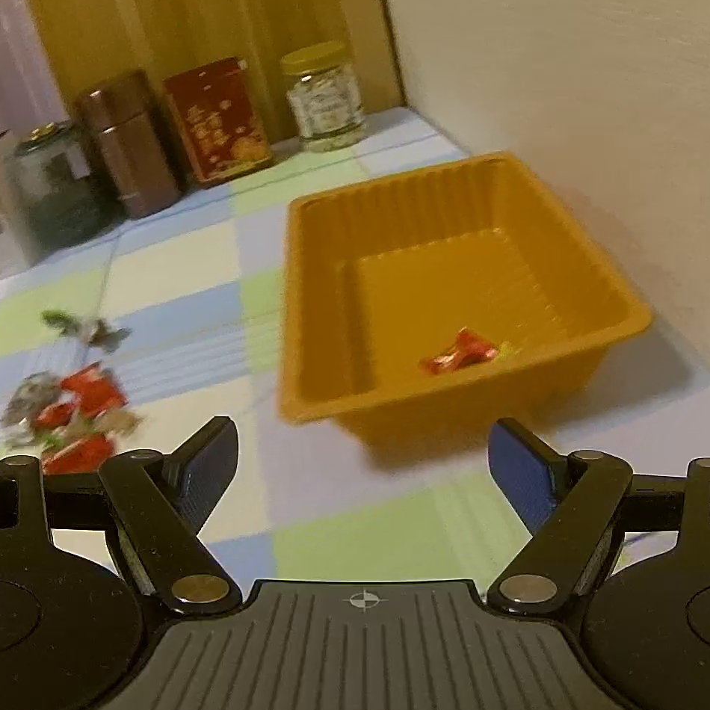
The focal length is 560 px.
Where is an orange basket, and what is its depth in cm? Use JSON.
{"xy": [400, 260], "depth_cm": 50.1}
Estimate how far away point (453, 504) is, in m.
0.293
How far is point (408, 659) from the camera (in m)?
0.047
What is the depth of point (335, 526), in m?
0.298
